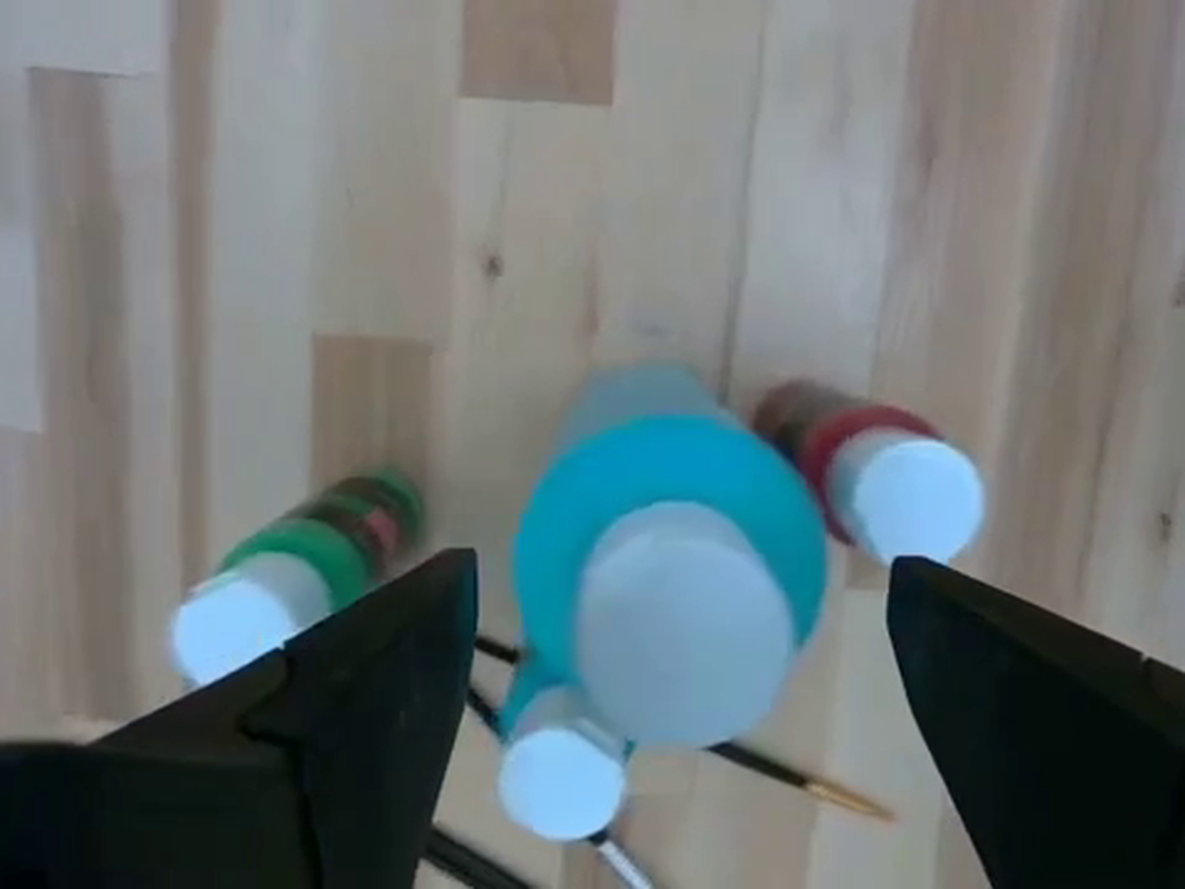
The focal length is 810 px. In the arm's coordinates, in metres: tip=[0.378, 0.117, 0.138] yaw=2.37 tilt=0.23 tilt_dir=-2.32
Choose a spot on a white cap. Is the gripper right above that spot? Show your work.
White cap: pixel (687, 643)
Where the gripper would land: (691, 584)
Offset right in the image ≈ -0.001 m
Offset up in the image ≈ -0.004 m
Image right, in the arm's axes = (cos(yaw), sin(yaw)) = (cos(2.37), sin(2.37)) = (-0.717, 0.697)
Image up, in the arm's axes = (-sin(yaw), cos(yaw)) = (-0.697, -0.717)
Move = offset right × image right + offset up × image up = -0.001 × (-0.717, 0.697) + (-0.004) × (-0.697, -0.717) = (0.004, 0.002) m
New position = tip + move = (0.378, 0.117) + (0.004, 0.002) = (0.382, 0.119) m
Distance to move = √(0.004² + 0.002²) = 0.004 m
Lined up (within 0.02 m)? 0.004 < 0.02, so yes
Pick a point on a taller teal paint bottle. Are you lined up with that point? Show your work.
Taller teal paint bottle: pixel (670, 546)
Where the gripper would land: (691, 584)
Offset right in the image ≈ -0.004 m
Offset up in the image ≈ 0.009 m
Image right, in the arm's axes = (cos(yaw), sin(yaw)) = (cos(2.37), sin(2.37)) = (-0.717, 0.697)
Image up, in the arm's axes = (-sin(yaw), cos(yaw)) = (-0.697, -0.717)
Move = offset right × image right + offset up × image up = -0.004 × (-0.717, 0.697) + 0.009 × (-0.697, -0.717) = (-0.003, -0.009) m
New position = tip + move = (0.378, 0.117) + (-0.003, -0.009) = (0.375, 0.108) m
Distance to move = √((-0.003)² + (-0.009)²) = 0.009 m
Lined up (within 0.02 m)? 0.009 < 0.02, so yes
